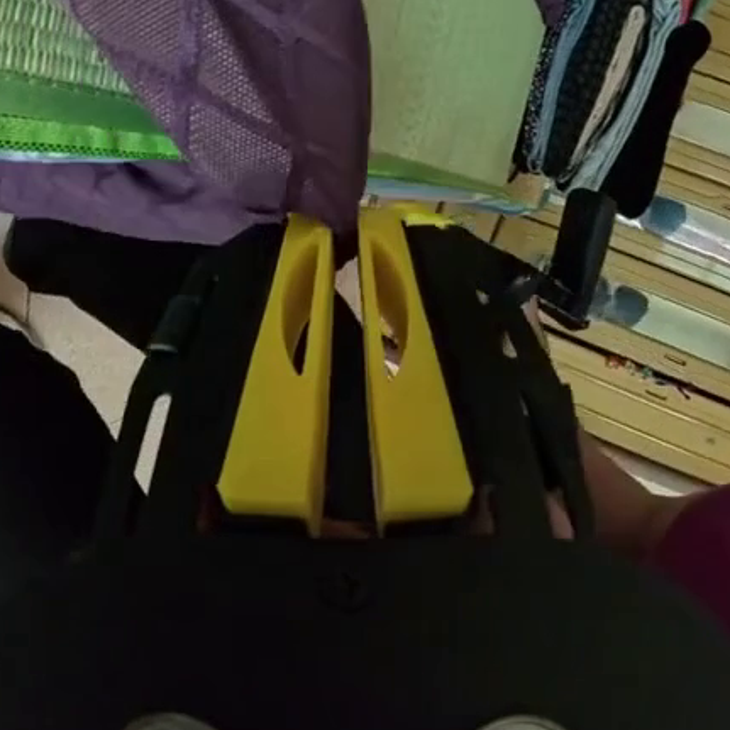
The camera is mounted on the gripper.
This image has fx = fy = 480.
Prompt: What's nearer the camera in this picture, the spot at pixel <678, 148> or the spot at pixel <649, 324>?
Response: The spot at pixel <678, 148>

Prompt: I'm wondering how far the spot at pixel <649, 324> is from the spot at pixel <578, 2>.
Response: ~146.2 cm

Prompt: Does the gap between the lens and the spot at pixel <224, 449> exceed 13 cm? Yes or no?
Response: No

Prompt: Would you say the spot at pixel <412, 439> sits under 10 cm away from the camera? Yes or no?
Response: Yes

